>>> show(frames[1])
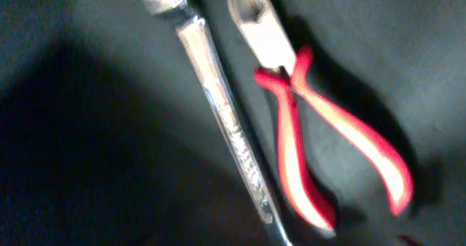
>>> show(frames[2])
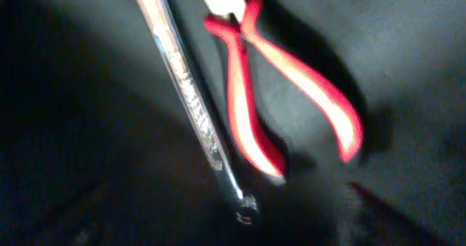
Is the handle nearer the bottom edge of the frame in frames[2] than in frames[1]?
no
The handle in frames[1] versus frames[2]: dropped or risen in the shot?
dropped
